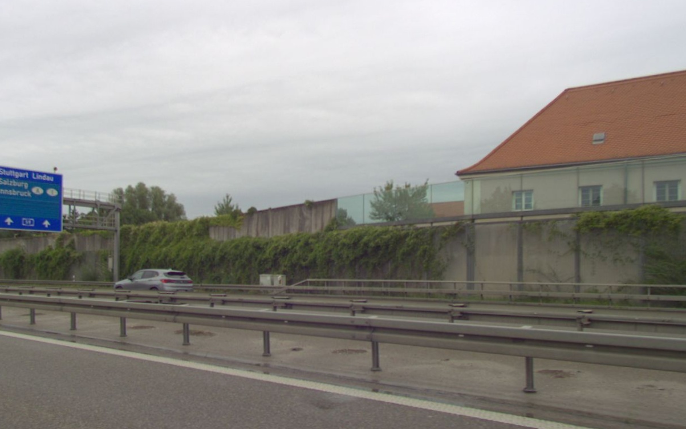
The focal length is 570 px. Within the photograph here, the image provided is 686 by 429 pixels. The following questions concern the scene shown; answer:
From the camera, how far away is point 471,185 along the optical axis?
3311 centimetres

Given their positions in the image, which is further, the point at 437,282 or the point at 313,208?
the point at 313,208

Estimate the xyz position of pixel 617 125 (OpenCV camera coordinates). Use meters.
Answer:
(14.32, -4.45, 32.19)

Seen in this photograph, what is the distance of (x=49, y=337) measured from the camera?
10874 millimetres

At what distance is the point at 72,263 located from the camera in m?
66.1

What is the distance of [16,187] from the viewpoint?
50.5m

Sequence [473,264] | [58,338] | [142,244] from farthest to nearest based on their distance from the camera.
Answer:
[142,244]
[473,264]
[58,338]

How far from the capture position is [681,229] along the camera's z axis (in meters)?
24.1

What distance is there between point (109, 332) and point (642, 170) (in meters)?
26.5

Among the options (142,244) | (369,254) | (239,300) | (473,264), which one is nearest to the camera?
(239,300)

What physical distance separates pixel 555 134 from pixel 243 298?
25407 millimetres

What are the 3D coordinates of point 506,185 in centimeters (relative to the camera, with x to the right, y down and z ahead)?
(874, -145, 3230)

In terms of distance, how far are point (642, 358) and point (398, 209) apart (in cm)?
3823

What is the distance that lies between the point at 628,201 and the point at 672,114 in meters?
5.40

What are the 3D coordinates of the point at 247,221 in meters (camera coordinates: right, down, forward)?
(-7.61, 0.55, 44.69)

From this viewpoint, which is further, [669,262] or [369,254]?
[369,254]

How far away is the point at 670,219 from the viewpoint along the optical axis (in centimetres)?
2411

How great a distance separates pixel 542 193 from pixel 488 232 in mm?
4406

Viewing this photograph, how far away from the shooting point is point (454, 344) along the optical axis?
6557 mm

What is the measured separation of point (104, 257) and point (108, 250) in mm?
1289

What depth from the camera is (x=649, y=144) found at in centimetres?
3014

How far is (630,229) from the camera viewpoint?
25001 mm

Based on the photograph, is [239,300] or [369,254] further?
[369,254]
